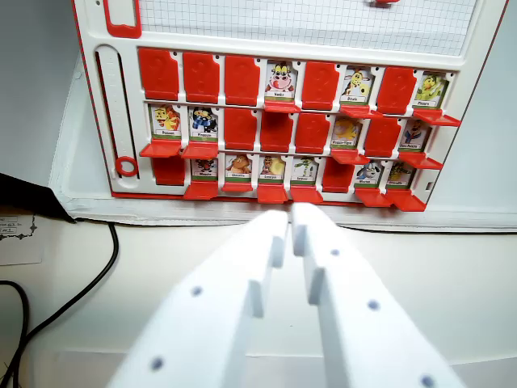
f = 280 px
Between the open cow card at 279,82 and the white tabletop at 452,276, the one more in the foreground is the open cow card.
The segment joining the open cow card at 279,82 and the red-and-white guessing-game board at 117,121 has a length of 13.8 cm.
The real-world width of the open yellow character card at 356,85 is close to 2.5 cm.
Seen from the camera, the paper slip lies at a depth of 26.4 cm.
